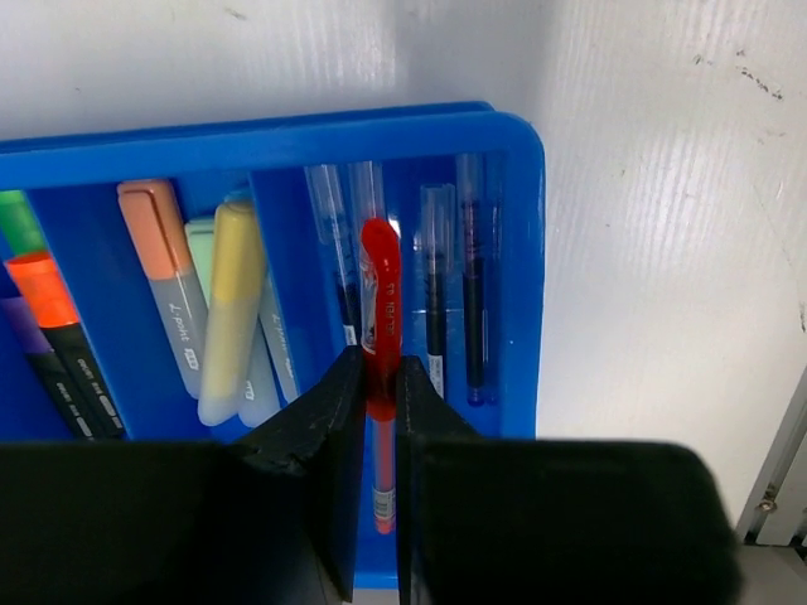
> Along the approach direction, how far is the orange highlighter seen at (34, 274) past the fingertips? Tell me briefly.
About 6.4 centimetres, forward only.
> If I wanted my jaws lined up with the orange highlighter seen at (34, 274), how far would I slide sideways? Tell me briefly.
Roughly 15.7 centimetres left.
> How far are the pincers' tips from the red pen? Tell me briefly.
Close to 4.5 centimetres.
